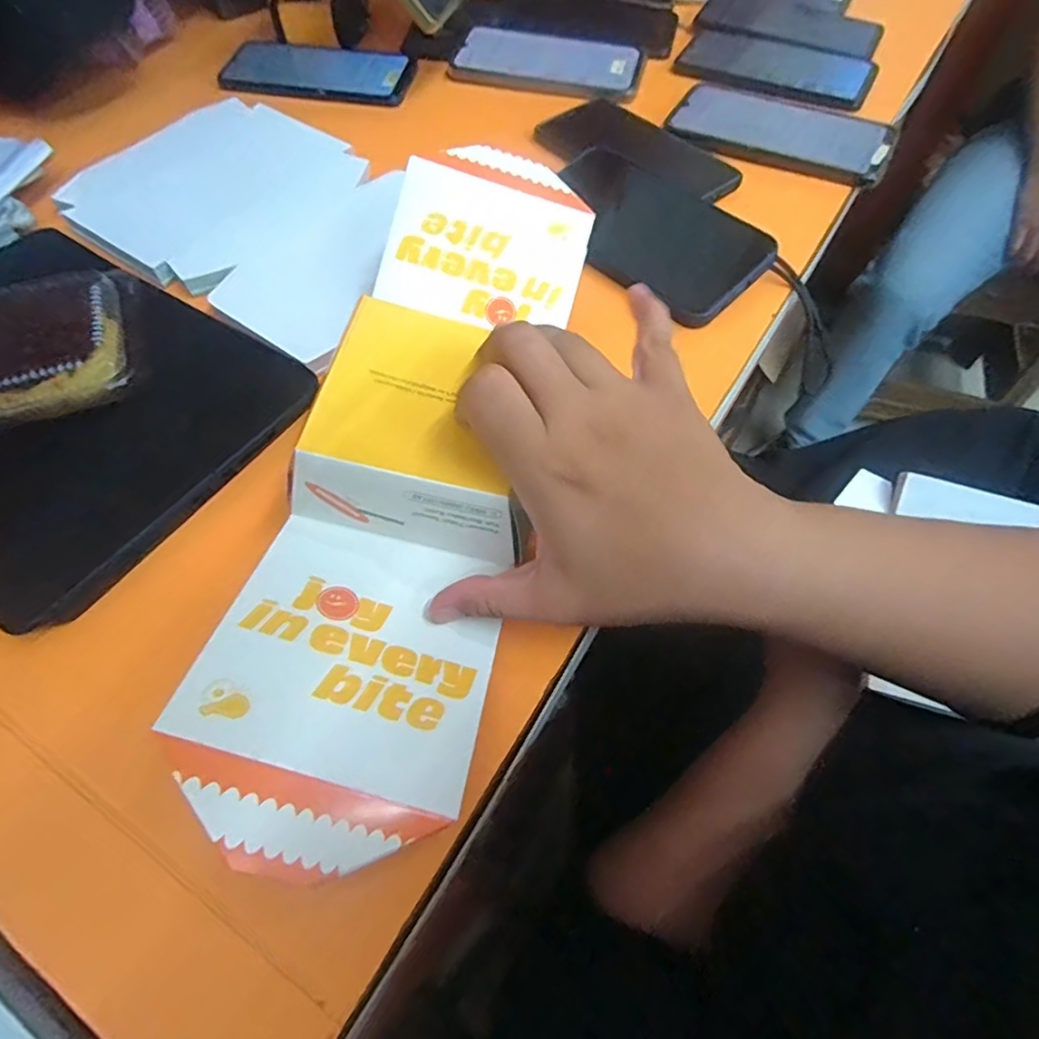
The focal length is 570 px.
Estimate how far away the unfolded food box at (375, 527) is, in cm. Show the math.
Edges: (564, 181), (256, 873)
Real size parallel to the image plane ~ 35.3 cm
Size in pixels = sqrt((564 - 256)**2 + (873 - 181)**2) = 757 px
Depth = focal length * real size / size in pixels = 570 * 35.3 / 757 = 26.6 cm
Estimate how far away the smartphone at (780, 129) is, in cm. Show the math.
Edges: (674, 108), (889, 160)
Real size parallel to the image plane ~ 17.6 cm
Size in pixels = sqrt((889 - 674)**2 + (160 - 108)**2) = 221 px
Depth = focal length * real size / size in pixels = 570 * 17.6 / 221 = 45.4 cm
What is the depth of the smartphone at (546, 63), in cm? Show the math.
Edges: (456, 52), (640, 77)
Real size parallel to the image plane ~ 16.7 cm
Size in pixels = sqrt((640 - 456)**2 + (77 - 52)**2) = 186 px
Depth = focal length * real size / size in pixels = 570 * 16.7 / 186 = 51.2 cm
